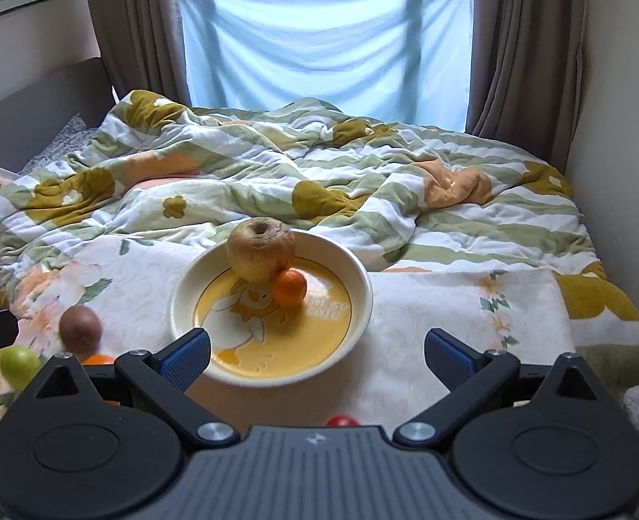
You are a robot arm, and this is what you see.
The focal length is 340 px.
Input: What's the z-distance of the plate at [358, 317] from the camera?
A: 220 mm B: 111 mm C: 310 mm D: 157 mm
Output: C
Input: Please report how much more distance separates the camera from point [473, 102] than from the yellow apple at [260, 250].
A: 838 mm B: 1441 mm C: 4261 mm D: 2478 mm
Output: A
Input: Say the depth of point [312, 154].
A: 1031 mm B: 1876 mm
Output: A
Input: How far away does point [98, 305] sit from the point where this was shot?
A: 498 mm B: 993 mm C: 704 mm D: 353 mm
Output: D
Input: The yellow apple at [260, 250] and the plate at [358, 317]: distance?
A: 112 mm B: 53 mm
Output: A
Input: What's the distance to point [601, 324] from the camera position?
A: 847 mm B: 396 mm
Output: B
